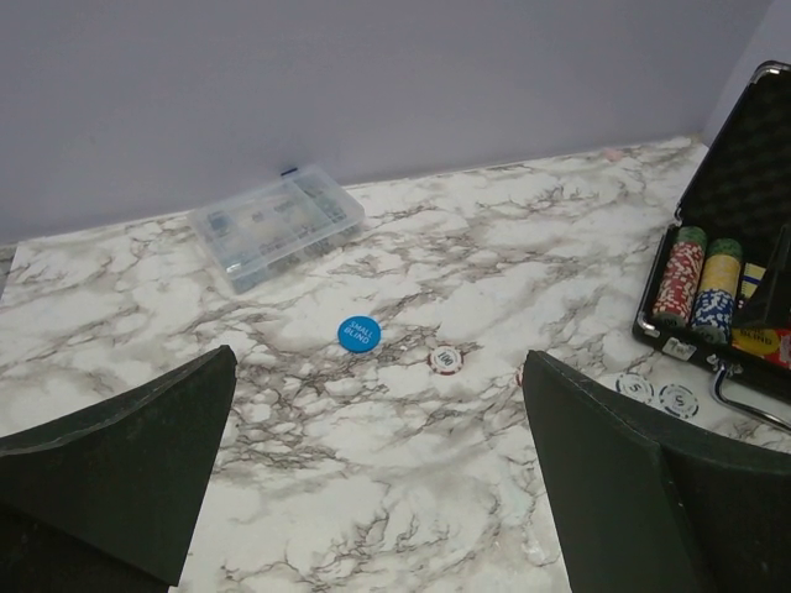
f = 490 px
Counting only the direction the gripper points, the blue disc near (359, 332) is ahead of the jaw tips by 254 mm.
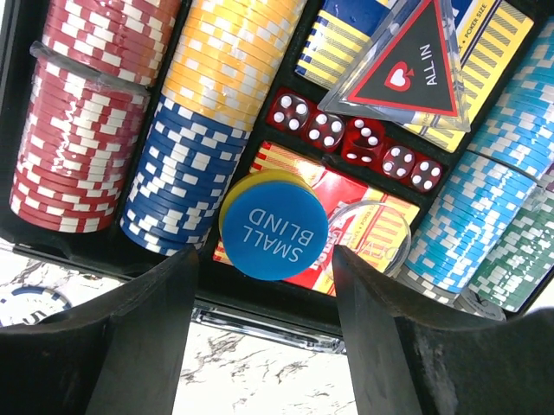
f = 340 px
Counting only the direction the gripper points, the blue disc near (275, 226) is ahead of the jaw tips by 14 mm.
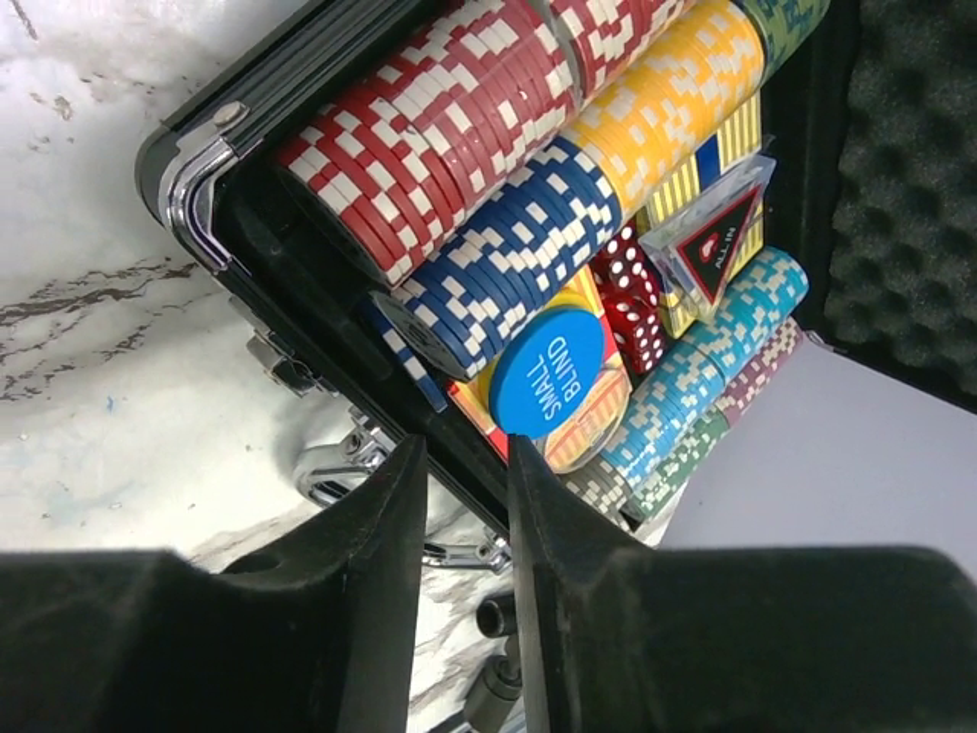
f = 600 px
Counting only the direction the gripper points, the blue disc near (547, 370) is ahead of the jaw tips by 46 mm.
